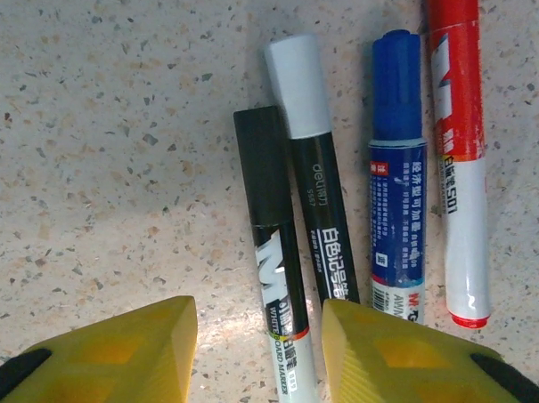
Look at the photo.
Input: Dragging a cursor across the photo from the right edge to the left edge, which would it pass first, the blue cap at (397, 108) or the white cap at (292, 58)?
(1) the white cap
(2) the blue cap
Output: 2
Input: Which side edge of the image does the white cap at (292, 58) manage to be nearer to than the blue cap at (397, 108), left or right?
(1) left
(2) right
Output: 1
